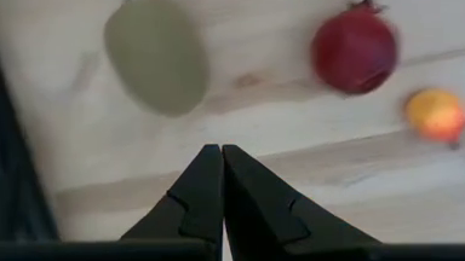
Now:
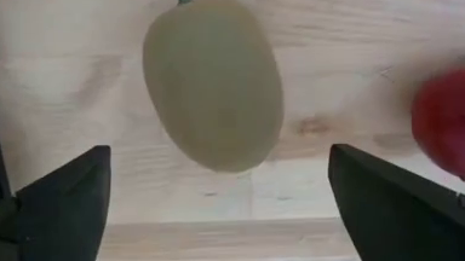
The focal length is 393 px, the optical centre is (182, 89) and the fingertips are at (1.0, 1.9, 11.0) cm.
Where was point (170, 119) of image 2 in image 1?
[130, 83]
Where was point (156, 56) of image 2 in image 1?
[114, 42]
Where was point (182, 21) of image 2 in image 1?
[127, 15]
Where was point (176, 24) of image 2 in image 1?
[124, 19]
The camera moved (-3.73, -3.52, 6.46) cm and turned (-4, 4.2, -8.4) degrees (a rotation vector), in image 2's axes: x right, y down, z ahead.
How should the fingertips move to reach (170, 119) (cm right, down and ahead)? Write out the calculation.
In image 1: (130, 83)
Lens distortion: small
Corrected for the turn = (130, 83) rotated by (4, -4.2, 8.4) degrees = (104, 46)
Disparity in y = 46 - 119 = -73 px
Pixels from centre = 46 - 89 = -43 px
Depth = (focal length * move down - pixels from centre * move ahead) / disparity = (393 * (-3.52) - (-43) * 6.46) / (-73) = (-1383.36 - (-277.78)) / (-73) = -1105.58 / (-73) = 15.1 cm
Right of the camera = (x - centre x) * depth / focal length = (170 - 182) * 15.1 / 393 = -0.5 cm
Down from the camera = (y - centre y) * depth / focal length = (119 - 89) * 15.1 / 393 = 1.2 cm
Offset = (right, down, depth) - fingertips = (-0.5, 1.2, 15.1) - (1.0, 1.9, 11.0) = (-1.5, -0.7, 4.1) cm
Between the fingers? no
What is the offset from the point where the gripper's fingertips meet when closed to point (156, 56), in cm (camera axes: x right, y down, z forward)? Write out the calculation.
In image 1: (114, 42)
Lens distortion: small
Corrected for the turn = (114, 42) rotated by (4, -4.2, 8.4) degrees = (93, 1)
Disparity in x = 93 - 156 = -63 px
Pixels from centre = 93 - 182 = -89 px
Depth = (focal length * move right - pixels from centre * move ahead) / disparity = (393 * (-3.73) - (-89) * 6.46) / (-63) = (-1465.89 - (-574.94)) / (-63) = -890.95 / (-63) = 14.1 cm
Right of the camera = (x - centre x) * depth / focal length = (156 - 182) * 14.1 / 393 = -0.9 cm
Down from the camera = (y - centre y) * depth / focal length = (56 - 89) * 14.1 / 393 = -1.2 cm
Offset = (right, down, depth) - fingertips = (-0.9, -1.2, 14.1) - (1.0, 1.9, 11.0) = (-1.9, -3.1, 3.1) cm
Between the fingers? no
